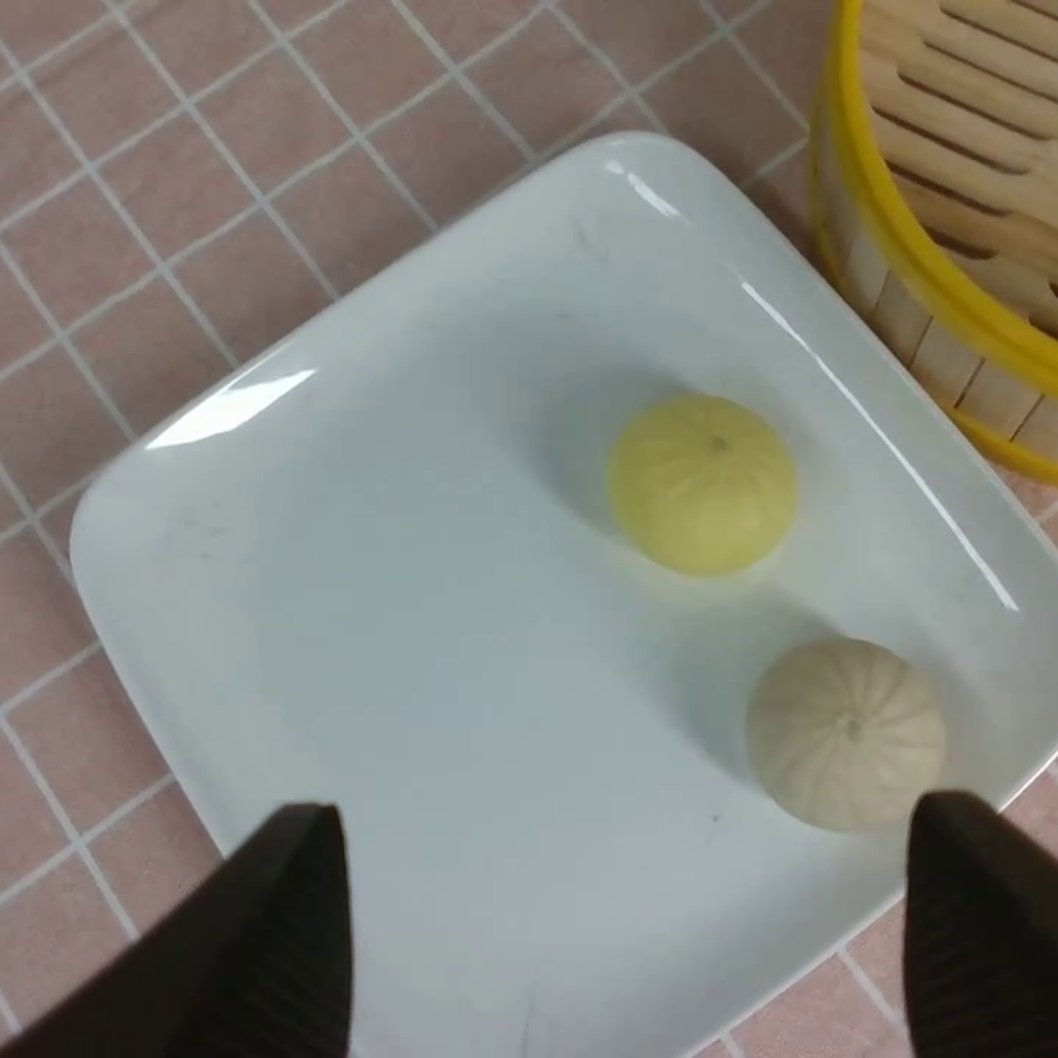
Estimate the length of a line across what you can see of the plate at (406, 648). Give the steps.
True size: about 25.0 cm
Edges: (353, 292), (819, 959)
Apparent size = sqrt((819 - 353)^2 + (959 - 292)^2) = 814 px
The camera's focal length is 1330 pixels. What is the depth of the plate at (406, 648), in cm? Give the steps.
Distance from the camera = focal length * true size / apparent size = 1330 * 25.0 / 814 = 40.8 cm
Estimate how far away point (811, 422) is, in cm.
42.2
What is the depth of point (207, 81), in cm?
48.4
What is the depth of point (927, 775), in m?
0.360
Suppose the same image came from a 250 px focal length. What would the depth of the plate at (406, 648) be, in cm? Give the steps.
Distance from the camera = focal length * true size / apparent size = 250 * 25.0 / 814 = 7.7 cm
